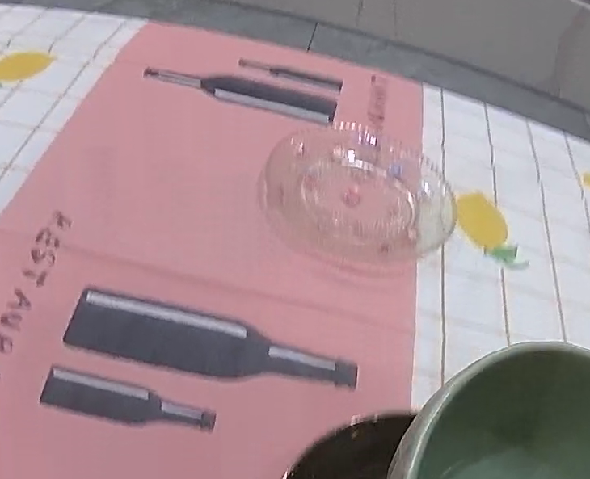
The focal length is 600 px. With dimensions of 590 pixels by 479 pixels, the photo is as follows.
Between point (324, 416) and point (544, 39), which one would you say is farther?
point (544, 39)

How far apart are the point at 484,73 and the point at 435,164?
1172 millimetres

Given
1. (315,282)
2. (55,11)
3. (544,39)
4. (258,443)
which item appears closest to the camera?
(258,443)

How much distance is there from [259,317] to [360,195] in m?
0.14

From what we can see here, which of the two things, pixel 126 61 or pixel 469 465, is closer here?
pixel 469 465

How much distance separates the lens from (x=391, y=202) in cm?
45.7

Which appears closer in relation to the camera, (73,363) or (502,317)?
(73,363)

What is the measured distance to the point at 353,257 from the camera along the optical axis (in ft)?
1.35

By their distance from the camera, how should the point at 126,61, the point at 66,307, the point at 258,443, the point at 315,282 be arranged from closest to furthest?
1. the point at 258,443
2. the point at 66,307
3. the point at 315,282
4. the point at 126,61

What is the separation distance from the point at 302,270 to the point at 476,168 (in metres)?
0.21

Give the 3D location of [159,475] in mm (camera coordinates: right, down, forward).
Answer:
(-72, 115, 283)

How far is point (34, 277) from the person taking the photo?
0.35 m

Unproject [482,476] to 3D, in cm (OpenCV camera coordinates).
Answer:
(5.6, 7.1, 16.6)

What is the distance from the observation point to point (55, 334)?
0.33 metres

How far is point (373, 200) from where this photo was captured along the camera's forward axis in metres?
0.45

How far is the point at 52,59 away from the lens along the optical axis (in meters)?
0.51

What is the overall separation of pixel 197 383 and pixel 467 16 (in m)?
1.39

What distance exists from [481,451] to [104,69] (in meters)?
0.47

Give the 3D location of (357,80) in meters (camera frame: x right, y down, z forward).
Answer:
(0.056, -0.156, 0.572)

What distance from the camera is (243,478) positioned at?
289 mm

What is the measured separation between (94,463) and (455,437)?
0.651ft

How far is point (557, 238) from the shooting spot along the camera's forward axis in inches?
18.75

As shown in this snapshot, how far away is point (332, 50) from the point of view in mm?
1436
